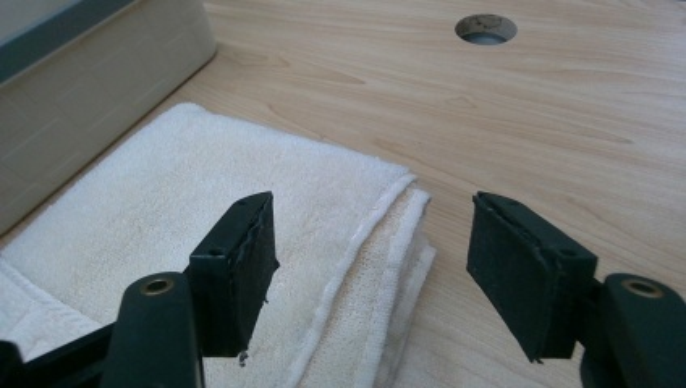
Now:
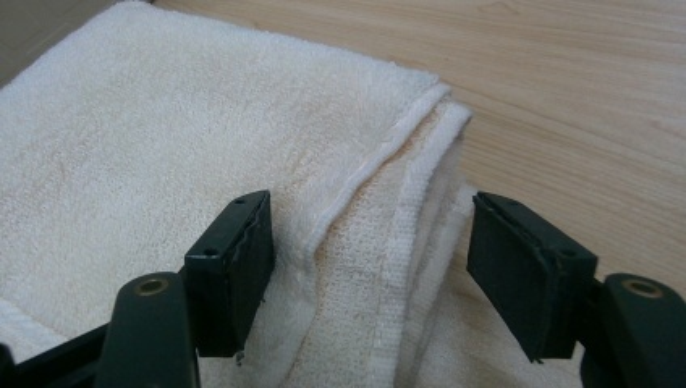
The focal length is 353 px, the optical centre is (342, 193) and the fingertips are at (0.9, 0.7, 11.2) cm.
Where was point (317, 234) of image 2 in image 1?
[332, 284]
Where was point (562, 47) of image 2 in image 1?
[507, 136]
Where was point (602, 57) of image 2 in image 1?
[536, 145]
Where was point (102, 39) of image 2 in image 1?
[169, 136]
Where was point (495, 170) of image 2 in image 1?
[454, 233]
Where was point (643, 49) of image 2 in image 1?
[565, 140]
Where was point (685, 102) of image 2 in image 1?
[592, 184]
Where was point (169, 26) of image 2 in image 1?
[217, 128]
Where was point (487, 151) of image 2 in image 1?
[449, 218]
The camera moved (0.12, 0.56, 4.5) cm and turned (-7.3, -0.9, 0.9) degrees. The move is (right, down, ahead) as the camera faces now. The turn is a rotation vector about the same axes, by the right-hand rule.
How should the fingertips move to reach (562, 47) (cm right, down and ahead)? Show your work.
In image 1: (507, 136)
Lens distortion: small
Corrected for the turn = (507, 136) rotated by (7.3, 0.9, -0.9) degrees = (518, 85)
Parallax in x = 518 - 562 = -44 px
Pixels from centre = 518 - 342 = 176 px
Depth = (focal length × move right - pixels from centre × move ahead) / parallax = (353 × 0.12 - 176 × 4.5) / (-44) = (42.36 - 792) / (-44) = -749.64 / (-44) = 17.0 cm
Right of the camera = (x - centre x) × depth / focal length = (562 - 342) × 17.0 / 353 = 10.6 cm
Down from the camera = (y - centre y) × depth / focal length = (47 - 193) × 17.0 / 353 = -7.0 cm
From the fingertips = (right, down, depth) - fingertips = (10.6, -7.0, 17.0) - (0.9, 0.7, 11.2) = (9.7, -7.7, 5.8) cm
Between the fingers? no
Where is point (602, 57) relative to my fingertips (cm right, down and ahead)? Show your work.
In image 1: (536, 145)
Lens distortion: small
Corrected for the turn = (536, 145) rotated by (7.3, 0.9, -0.9) degrees = (547, 94)
Parallax in x = 547 - 602 = -55 px
Pixels from centre = 547 - 342 = 205 px
Depth = (focal length × move right - pixels from centre × move ahead) / parallax = (353 × 0.12 - 205 × 4.5) / (-55) = (42.36 - 922.5) / (-55) = -880.14 / (-55) = 16.0 cm
Right of the camera ≈ 11.9 cm
Down from the camera ≈ -6.3 cm
From the fingertips = (right, down, depth) - fingertips = (11.9, -6.3, 16.0) - (0.9, 0.7, 11.2) = (11.0, -7.0, 4.8) cm
Between the fingers? no
